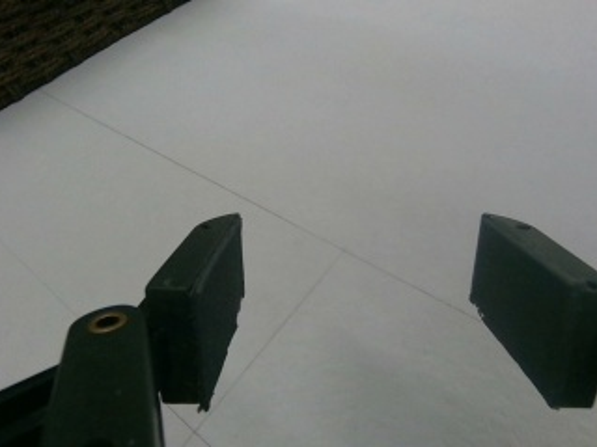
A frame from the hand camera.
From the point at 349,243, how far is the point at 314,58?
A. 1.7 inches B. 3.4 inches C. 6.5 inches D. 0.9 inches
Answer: C
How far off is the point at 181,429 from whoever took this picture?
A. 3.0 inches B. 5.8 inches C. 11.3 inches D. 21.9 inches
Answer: B
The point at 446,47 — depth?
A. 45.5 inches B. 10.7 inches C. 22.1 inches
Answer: B
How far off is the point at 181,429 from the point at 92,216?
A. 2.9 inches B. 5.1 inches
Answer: B
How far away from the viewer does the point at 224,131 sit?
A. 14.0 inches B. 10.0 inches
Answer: B
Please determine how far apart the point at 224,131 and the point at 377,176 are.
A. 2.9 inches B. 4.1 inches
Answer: B
